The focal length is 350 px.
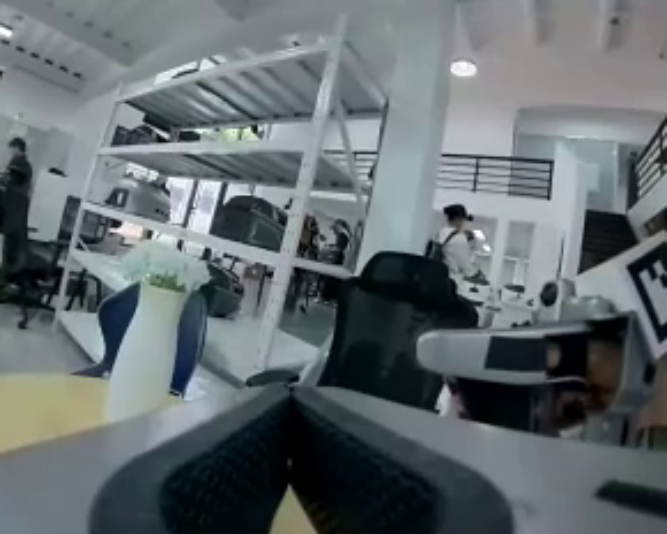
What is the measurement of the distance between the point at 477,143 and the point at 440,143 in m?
6.756

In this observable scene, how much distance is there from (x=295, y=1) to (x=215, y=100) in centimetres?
96.1

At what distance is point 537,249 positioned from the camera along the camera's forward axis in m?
5.122

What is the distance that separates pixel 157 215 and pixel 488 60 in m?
7.736

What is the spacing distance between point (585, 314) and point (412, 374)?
1121 mm

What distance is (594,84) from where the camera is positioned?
6.025m

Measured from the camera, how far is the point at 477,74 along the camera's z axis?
6.963 m

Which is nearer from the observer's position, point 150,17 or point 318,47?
point 318,47

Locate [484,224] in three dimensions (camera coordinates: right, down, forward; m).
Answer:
(3.280, -0.860, 7.349)

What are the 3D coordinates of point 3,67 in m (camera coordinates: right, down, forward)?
(-4.505, -2.636, 3.005)

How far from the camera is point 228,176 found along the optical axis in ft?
7.099

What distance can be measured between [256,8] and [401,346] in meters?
2.603

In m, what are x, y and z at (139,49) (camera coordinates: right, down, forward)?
(-2.287, -2.577, 3.239)

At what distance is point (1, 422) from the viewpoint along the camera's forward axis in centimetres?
33.7

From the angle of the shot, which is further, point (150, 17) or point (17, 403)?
point (150, 17)

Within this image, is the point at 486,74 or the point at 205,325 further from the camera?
the point at 486,74

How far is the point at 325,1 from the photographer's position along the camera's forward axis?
6.164ft

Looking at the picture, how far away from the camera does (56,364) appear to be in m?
1.776

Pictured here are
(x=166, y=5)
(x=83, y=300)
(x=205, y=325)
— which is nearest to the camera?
(x=205, y=325)

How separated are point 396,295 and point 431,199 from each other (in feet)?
1.773

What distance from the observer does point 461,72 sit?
252.05 inches

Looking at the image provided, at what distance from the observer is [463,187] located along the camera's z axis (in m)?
7.534

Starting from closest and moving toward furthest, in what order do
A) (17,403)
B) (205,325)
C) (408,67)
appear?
1. (17,403)
2. (205,325)
3. (408,67)
